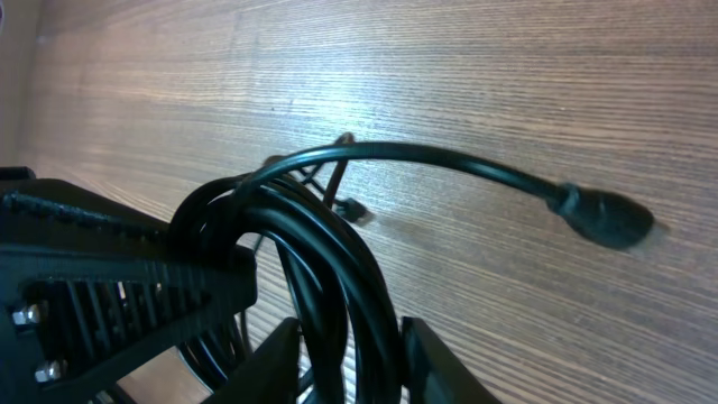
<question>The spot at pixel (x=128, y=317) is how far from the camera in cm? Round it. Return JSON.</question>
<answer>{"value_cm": 11}</answer>
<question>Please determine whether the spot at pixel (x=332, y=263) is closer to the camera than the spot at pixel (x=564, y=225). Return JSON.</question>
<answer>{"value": true}</answer>
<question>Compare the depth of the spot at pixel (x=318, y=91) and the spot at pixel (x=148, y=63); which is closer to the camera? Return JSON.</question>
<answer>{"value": "spot at pixel (x=318, y=91)"}</answer>
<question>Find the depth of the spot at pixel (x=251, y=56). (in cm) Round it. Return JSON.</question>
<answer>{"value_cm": 36}</answer>
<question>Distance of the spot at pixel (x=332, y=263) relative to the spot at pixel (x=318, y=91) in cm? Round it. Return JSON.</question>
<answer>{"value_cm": 24}</answer>
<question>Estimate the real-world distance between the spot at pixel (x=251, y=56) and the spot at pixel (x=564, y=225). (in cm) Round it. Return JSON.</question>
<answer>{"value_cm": 31}</answer>
